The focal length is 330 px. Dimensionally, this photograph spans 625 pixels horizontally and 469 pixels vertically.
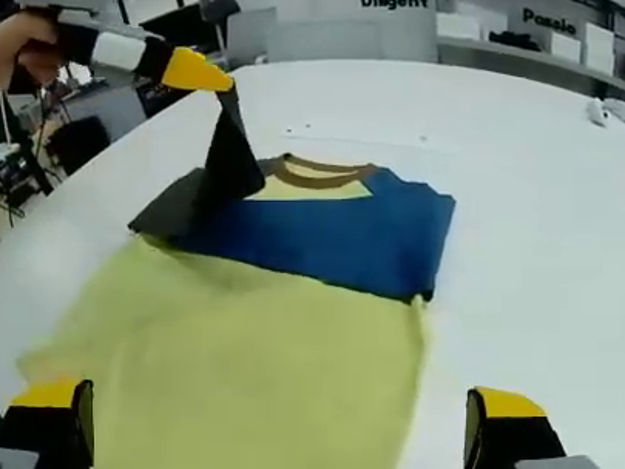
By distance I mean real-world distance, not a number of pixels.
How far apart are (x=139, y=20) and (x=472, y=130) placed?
4.291m

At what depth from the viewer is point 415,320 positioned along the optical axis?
246 millimetres

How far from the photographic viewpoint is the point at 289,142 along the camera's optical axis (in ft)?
1.689

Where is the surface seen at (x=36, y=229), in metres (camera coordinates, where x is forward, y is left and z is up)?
(0.440, 0.504, 0.013)

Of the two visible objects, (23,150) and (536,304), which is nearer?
(536,304)

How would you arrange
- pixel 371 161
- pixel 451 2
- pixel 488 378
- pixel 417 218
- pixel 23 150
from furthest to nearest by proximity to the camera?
pixel 451 2, pixel 23 150, pixel 371 161, pixel 417 218, pixel 488 378

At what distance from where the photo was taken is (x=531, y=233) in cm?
30.2

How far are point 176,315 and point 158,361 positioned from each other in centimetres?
5.0

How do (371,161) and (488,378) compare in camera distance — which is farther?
(371,161)

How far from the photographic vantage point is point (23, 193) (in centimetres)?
244.9

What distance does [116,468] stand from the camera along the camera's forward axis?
16.3 centimetres

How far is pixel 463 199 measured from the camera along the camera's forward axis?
0.357m

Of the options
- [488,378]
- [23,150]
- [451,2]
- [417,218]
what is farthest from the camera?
[451,2]

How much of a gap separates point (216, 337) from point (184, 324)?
0.036 metres

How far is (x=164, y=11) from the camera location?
2903 mm

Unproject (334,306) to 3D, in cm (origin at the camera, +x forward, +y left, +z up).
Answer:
(26.8, -1.9, -6.0)

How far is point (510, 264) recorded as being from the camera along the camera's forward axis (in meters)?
0.277

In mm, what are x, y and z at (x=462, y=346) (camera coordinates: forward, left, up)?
(224, -118, -85)

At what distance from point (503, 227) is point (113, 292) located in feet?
1.422

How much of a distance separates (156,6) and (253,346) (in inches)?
167.60

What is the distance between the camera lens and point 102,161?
612 mm

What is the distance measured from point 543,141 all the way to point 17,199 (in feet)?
13.274

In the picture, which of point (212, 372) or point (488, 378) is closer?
point (488, 378)
